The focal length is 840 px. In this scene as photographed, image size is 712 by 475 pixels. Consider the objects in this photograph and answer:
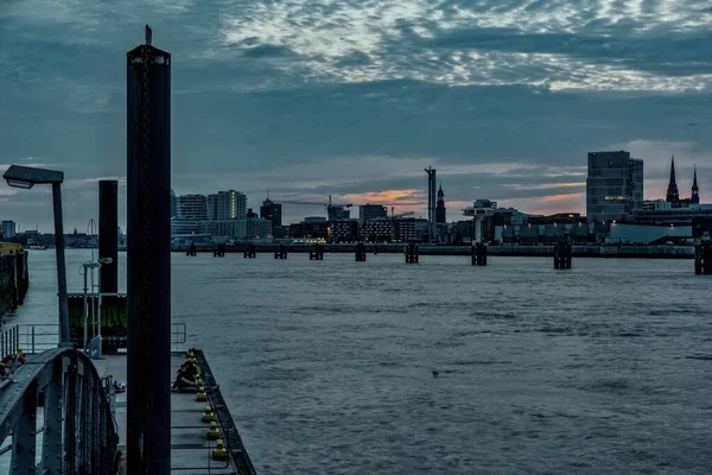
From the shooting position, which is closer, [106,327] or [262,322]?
[106,327]

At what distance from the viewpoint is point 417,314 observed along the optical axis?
234 ft

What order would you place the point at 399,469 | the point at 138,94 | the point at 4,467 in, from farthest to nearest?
1. the point at 399,469
2. the point at 4,467
3. the point at 138,94

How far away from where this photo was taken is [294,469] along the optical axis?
79.4ft

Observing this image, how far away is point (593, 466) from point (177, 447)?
12.5 m

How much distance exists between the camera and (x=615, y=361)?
1724 inches

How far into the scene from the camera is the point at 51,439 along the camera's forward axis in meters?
8.98

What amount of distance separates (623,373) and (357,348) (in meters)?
15.5

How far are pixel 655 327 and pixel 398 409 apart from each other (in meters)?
34.8

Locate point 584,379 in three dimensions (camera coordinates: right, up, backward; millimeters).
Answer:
(10495, -6515, -38625)

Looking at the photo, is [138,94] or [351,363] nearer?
[138,94]

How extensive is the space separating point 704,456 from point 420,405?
10696 mm

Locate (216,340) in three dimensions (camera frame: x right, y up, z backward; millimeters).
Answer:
(-8775, -6460, -52906)

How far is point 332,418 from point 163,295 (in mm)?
21304

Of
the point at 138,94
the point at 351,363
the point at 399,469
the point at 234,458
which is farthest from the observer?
the point at 351,363

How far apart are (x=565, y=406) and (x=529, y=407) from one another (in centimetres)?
143

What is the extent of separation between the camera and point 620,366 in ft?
139

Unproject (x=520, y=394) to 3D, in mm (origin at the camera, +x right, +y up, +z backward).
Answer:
(6775, -6482, -34656)

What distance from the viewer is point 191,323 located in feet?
208

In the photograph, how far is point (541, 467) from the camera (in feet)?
80.6

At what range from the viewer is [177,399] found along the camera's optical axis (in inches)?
1015

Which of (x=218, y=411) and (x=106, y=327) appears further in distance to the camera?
(x=106, y=327)

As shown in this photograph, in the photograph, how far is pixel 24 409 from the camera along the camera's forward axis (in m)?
7.50
